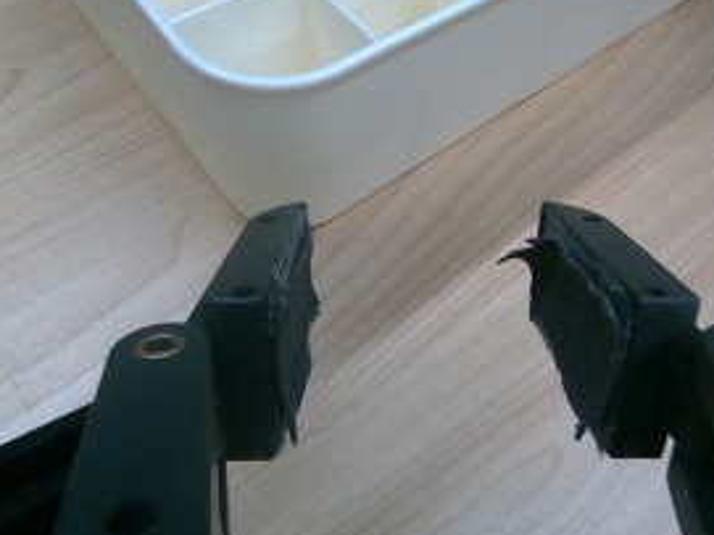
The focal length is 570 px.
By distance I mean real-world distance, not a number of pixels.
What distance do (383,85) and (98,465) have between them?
0.115 m

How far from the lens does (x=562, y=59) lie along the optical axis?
0.710 feet

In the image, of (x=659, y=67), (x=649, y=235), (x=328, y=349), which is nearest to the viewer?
(x=328, y=349)

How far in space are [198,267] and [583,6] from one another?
15.6 centimetres

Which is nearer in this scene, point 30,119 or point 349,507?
point 349,507

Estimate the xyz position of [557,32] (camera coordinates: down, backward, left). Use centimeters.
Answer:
(-8.1, -19.1, -6.9)

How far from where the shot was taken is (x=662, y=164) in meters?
0.219

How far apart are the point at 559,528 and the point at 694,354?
10.4 centimetres

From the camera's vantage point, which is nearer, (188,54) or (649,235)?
(188,54)

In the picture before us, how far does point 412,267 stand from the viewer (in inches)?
7.60

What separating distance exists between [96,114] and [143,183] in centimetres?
3.8

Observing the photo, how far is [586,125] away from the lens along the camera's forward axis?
226 mm

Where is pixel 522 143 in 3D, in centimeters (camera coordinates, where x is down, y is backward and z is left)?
(-4.8, -22.0, -6.5)

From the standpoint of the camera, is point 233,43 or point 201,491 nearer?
point 201,491

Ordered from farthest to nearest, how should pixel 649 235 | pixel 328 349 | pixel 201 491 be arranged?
pixel 649 235 → pixel 328 349 → pixel 201 491

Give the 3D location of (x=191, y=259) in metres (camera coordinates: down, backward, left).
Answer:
(-0.003, -0.191, 0.054)

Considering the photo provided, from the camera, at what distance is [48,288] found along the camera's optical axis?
7.26 inches

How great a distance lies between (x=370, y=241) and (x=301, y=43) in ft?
0.249

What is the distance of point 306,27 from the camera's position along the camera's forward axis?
0.654 ft

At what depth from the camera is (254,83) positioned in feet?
0.412

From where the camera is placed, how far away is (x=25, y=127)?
21.2 cm

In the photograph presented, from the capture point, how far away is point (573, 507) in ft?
0.526

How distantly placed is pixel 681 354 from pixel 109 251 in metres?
0.171
